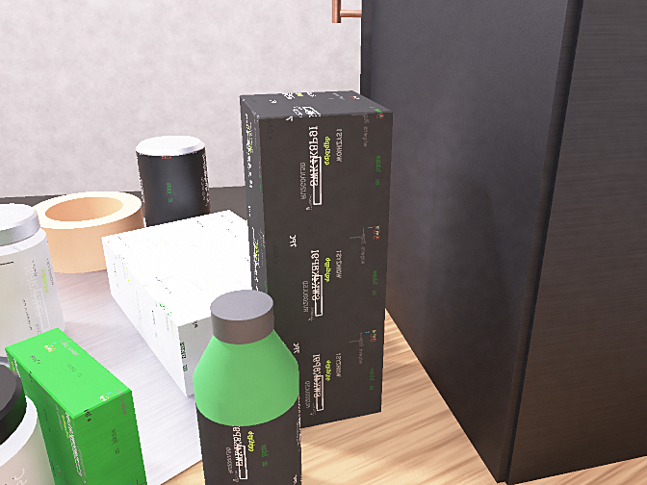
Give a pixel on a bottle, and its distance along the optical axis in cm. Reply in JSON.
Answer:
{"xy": [247, 396], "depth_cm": 27.9}

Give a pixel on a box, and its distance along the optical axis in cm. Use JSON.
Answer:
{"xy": [322, 239], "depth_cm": 33.8}

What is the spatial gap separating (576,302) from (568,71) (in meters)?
0.118

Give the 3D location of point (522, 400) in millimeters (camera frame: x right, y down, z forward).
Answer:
(109, 87, 317)

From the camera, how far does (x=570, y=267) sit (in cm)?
28.8

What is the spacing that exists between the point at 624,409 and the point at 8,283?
16.68 inches

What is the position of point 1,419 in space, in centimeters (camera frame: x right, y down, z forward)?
(-13.7, 7.6, 25.9)

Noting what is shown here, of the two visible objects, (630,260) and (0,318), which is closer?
(630,260)

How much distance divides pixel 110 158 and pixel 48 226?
7.338ft

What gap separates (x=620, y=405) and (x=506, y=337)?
0.089 meters

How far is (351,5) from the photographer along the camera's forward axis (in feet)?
8.456

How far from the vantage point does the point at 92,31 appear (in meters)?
2.474

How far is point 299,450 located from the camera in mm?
318

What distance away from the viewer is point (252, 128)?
1.068ft

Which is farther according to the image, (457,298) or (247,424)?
(457,298)

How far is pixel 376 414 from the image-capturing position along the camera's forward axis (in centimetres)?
40.2

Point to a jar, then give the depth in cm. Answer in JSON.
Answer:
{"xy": [7, 274], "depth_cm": 43.8}

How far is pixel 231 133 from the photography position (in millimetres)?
2722

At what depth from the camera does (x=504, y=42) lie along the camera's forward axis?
11.39 inches
